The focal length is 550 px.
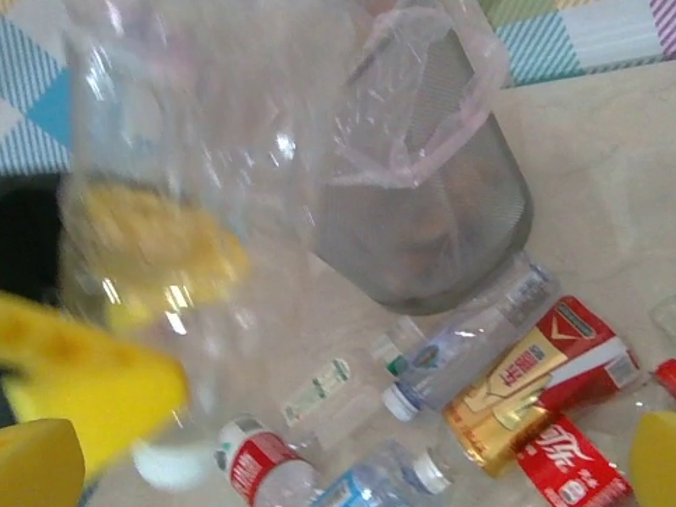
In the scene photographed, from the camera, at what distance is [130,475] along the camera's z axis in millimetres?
705

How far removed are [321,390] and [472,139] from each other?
26.2 cm

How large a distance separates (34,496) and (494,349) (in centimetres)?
41.7

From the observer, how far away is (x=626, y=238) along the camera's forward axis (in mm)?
483

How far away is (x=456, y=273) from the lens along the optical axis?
0.51m

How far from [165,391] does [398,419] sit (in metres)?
0.41

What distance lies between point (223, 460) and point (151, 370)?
1.449 feet

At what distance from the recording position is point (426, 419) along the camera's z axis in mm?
499

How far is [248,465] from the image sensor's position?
0.51 metres

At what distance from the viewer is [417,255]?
19.29 inches

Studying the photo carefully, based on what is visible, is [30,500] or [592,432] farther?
[592,432]

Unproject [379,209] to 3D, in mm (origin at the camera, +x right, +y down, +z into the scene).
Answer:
(34, -36, 441)

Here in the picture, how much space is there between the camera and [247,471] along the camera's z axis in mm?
504

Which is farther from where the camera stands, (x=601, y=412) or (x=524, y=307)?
(x=524, y=307)

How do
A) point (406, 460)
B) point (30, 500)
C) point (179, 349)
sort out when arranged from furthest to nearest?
point (406, 460)
point (179, 349)
point (30, 500)

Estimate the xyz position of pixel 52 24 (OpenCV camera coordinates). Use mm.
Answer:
(-378, -303, 718)

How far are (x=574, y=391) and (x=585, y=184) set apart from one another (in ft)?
0.80

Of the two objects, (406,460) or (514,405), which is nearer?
(514,405)

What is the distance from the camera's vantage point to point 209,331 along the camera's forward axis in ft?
0.50

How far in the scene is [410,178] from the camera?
407 millimetres

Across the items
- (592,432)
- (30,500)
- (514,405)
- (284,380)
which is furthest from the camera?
(284,380)

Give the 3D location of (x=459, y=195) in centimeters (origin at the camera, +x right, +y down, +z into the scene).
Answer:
(10.4, -5.0, 46.5)

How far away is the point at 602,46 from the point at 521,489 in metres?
0.48
